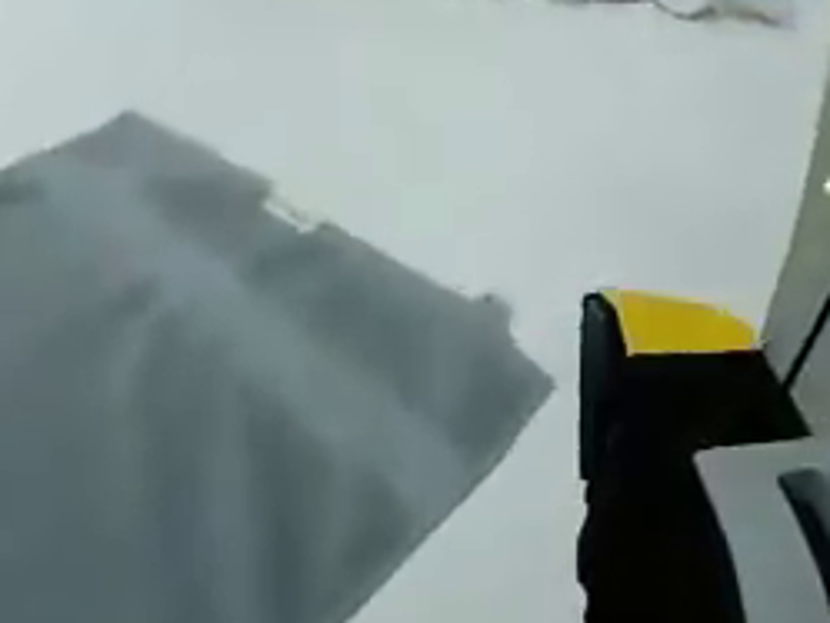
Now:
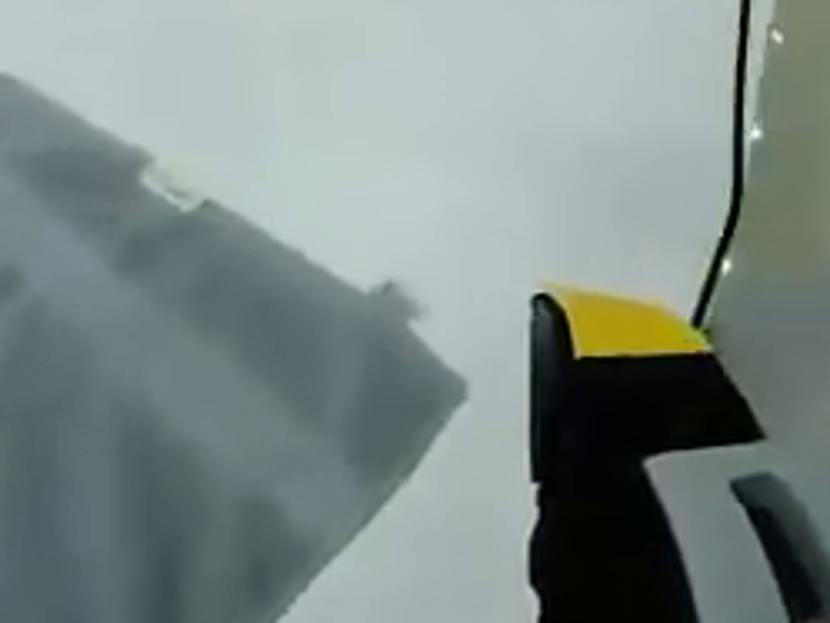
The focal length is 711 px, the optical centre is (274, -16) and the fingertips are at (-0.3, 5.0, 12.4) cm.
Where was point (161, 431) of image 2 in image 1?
[285, 423]
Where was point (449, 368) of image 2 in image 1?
[538, 367]
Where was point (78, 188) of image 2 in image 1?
[205, 211]
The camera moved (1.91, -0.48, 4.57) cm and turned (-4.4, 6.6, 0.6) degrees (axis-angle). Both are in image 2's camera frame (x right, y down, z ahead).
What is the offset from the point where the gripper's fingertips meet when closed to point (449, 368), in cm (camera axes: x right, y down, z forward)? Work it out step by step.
In image 1: (538, 367)
Lens distortion: too large to triangulate
Depth by eye: about 25.8 cm
Right of the camera: about 7.3 cm
Down from the camera: about 16.0 cm
Offset = (right, down, depth) - fingertips = (7.3, 16.0, 25.8) - (-0.3, 5.0, 12.4) = (7.6, 11.0, 13.4) cm
Would closing now pinch that exact spot? no
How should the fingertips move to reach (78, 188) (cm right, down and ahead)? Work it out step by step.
In image 1: (205, 211)
Lens distortion: too large to triangulate
Depth by eye: about 35.7 cm
Right of the camera: about -10.4 cm
Down from the camera: about 10.8 cm
Offset = (right, down, depth) - fingertips = (-10.4, 10.8, 35.7) - (-0.3, 5.0, 12.4) = (-10.1, 5.8, 23.3) cm
Would closing now pinch that exact spot? no
